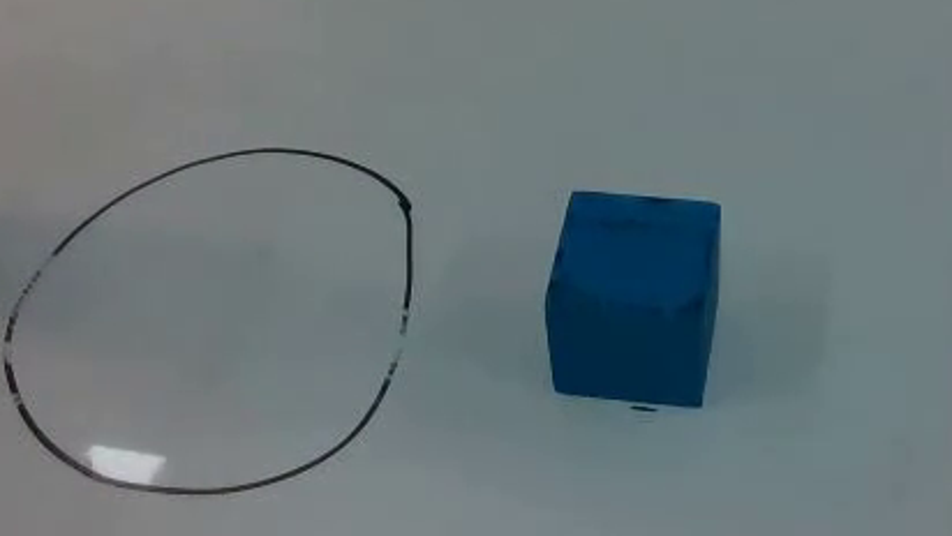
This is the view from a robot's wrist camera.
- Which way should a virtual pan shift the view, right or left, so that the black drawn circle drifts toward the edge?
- Right.
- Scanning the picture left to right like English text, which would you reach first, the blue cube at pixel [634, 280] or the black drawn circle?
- The black drawn circle.
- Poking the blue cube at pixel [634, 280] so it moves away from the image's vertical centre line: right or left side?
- Left.
